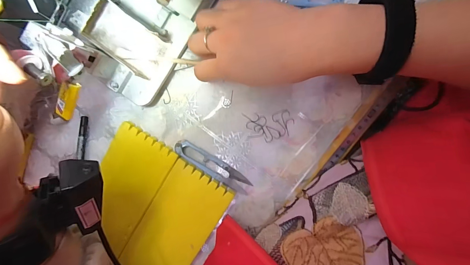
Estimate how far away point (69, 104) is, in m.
0.247
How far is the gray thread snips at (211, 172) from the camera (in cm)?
31.7
